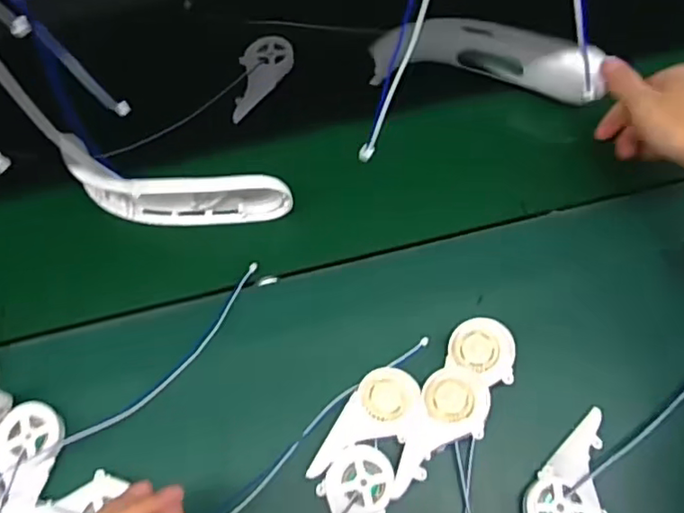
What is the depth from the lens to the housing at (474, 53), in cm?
51.5
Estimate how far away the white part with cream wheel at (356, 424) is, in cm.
40.1
